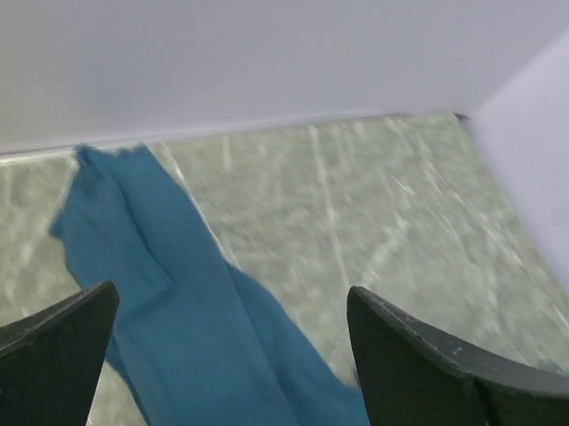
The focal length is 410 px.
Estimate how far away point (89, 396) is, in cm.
12.6
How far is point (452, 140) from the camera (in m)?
0.747
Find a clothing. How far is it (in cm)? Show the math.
Position in the image: (249, 414)
Opposite edges: (121, 375), (274, 300)
Span in pixels = √((274 − 121)² + (375 − 300)²) = 170 px
True span ≈ 18.8 cm
Distance = focal length × true span ÷ span in pixels = 410 × 18.8 ÷ 170 = 45.3 cm
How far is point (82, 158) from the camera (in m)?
0.510
